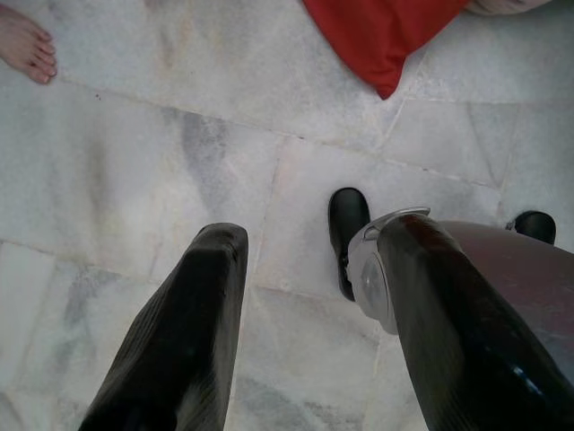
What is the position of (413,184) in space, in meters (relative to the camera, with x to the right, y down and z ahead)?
(0.211, -0.051, 0.613)

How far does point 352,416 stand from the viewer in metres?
0.66

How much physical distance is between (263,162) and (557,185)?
490mm

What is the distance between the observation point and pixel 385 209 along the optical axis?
0.62m

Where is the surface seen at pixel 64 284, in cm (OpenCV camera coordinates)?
(-42.7, 13.2, 69.3)

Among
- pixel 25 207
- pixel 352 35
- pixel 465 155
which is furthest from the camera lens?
pixel 25 207

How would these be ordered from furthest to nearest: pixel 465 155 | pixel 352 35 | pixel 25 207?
pixel 25 207 > pixel 465 155 > pixel 352 35

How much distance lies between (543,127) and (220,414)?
698mm

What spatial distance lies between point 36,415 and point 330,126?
2.645ft

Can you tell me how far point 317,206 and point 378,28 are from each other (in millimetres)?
284

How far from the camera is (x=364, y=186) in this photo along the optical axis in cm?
61.9

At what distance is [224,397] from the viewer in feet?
0.24

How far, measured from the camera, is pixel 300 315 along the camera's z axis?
2.130 ft

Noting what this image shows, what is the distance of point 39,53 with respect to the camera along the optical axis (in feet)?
2.11

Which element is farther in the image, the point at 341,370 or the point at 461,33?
the point at 341,370

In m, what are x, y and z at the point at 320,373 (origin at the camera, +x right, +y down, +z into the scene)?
(0.059, 0.286, 0.657)

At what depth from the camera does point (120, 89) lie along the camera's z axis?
647 mm

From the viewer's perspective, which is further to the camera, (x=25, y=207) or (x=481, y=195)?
(x=25, y=207)

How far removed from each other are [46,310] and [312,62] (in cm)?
67.9

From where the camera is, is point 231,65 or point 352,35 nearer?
point 352,35

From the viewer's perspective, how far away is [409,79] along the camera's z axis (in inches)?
23.52

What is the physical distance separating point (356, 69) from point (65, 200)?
1.874 feet

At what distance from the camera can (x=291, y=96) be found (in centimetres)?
61.6
